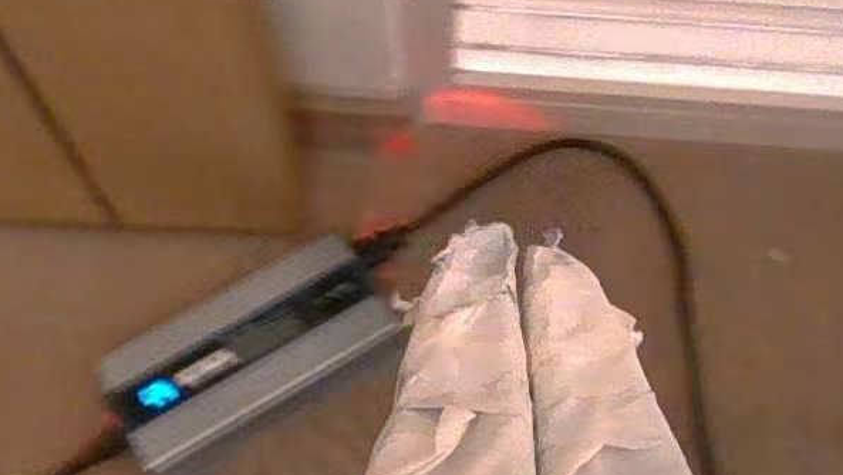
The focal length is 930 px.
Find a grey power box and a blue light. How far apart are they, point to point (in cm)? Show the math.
Grey power box: pixel (232, 356), depth ≈ 70.6 cm
Blue light: pixel (157, 394), depth ≈ 69.3 cm
Offset in the image plane ≈ 6.0 cm
Depth offset = 70.6 - 69.3 = 1.3 cm
Distance = √(offset in the image plane² + depth offset²) = √(6.0² + 1.3²) = 6.1 cm
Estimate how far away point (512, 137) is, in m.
0.843
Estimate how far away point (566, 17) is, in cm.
81.1
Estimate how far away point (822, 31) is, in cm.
80.6
